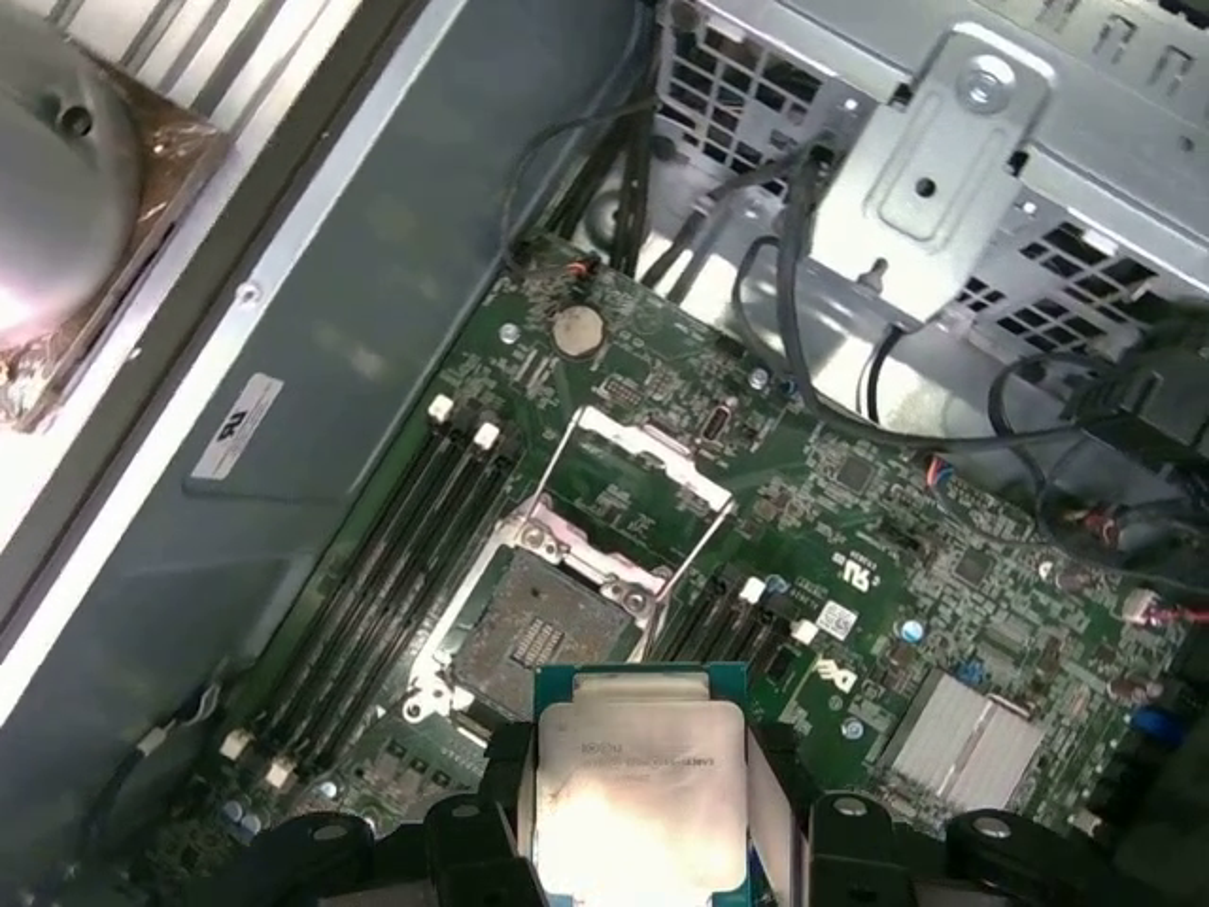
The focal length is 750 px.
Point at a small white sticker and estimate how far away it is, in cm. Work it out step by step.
Pixel: (261, 388)
Opposite edges: (207, 478), (269, 377)
Apparent size = √((269 - 207)² + (478 - 377)²) = 119 px
Physical size ≈ 3.0 cm
Depth = focal length · physical size / apparent size = 750 · 3.0 / 119 = 18.9 cm
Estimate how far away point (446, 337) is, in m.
0.294
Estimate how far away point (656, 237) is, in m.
0.320
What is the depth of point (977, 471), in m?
0.304
